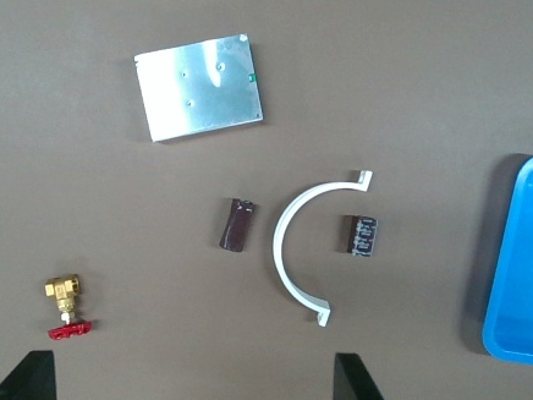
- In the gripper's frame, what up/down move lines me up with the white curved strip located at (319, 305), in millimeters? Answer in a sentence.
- The TCP, moving up or down in the end effector's frame to center on the white curved strip located at (319, 305), needs to go 104 mm down.
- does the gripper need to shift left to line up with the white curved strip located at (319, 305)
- No.
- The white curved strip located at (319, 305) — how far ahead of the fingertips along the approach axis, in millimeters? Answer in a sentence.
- Ignoring sideways offset, the white curved strip located at (319, 305) is ahead of the fingertips along the approach axis by 413 mm.
